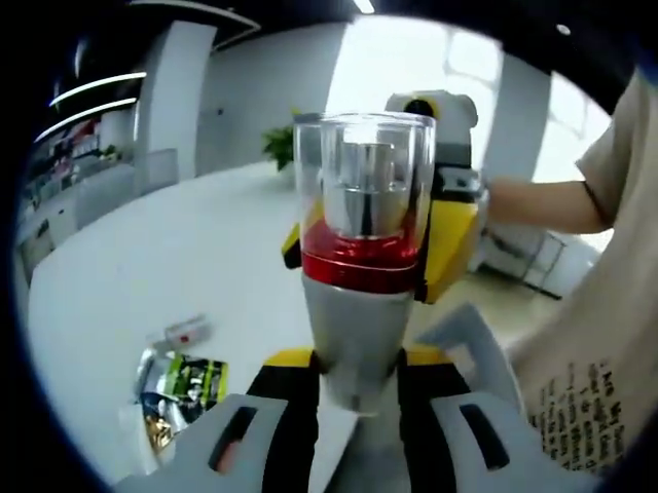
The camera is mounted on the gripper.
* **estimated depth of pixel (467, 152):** 13.3 centimetres
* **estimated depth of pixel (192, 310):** 30.3 centimetres
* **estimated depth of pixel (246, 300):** 36.0 centimetres
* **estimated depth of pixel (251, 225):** 59.7 centimetres
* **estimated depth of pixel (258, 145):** 231.4 centimetres
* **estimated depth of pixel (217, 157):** 246.5 centimetres
